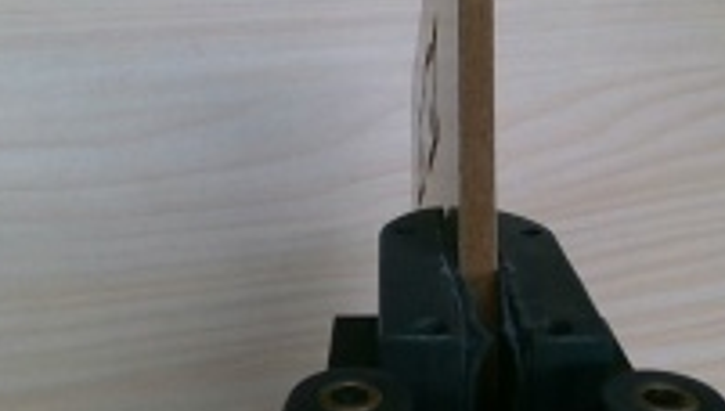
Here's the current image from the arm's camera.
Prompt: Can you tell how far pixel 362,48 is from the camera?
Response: About 29.2 cm

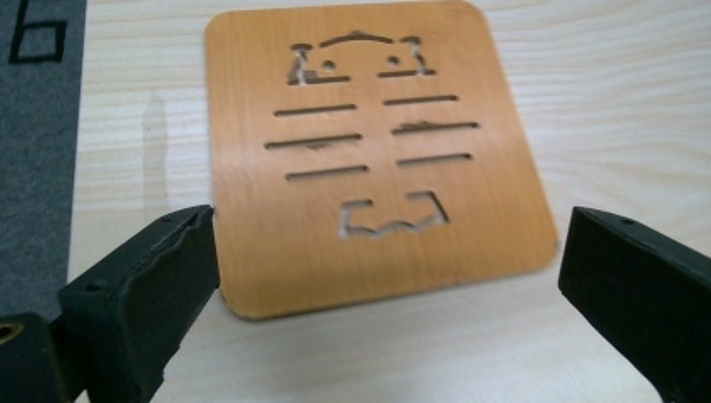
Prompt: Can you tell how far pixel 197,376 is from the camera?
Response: About 12.8 cm

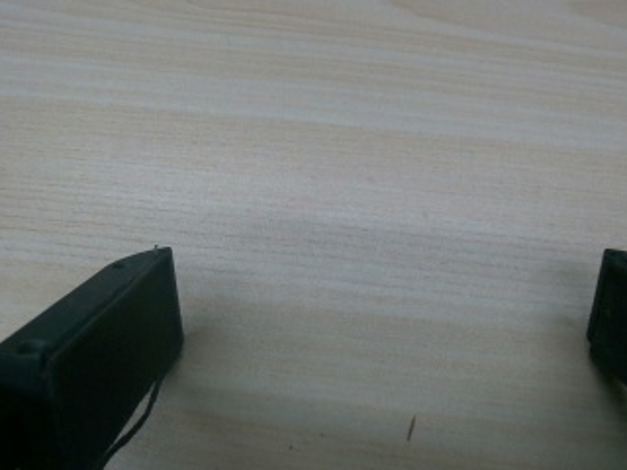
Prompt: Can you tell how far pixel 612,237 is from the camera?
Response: About 10.4 cm

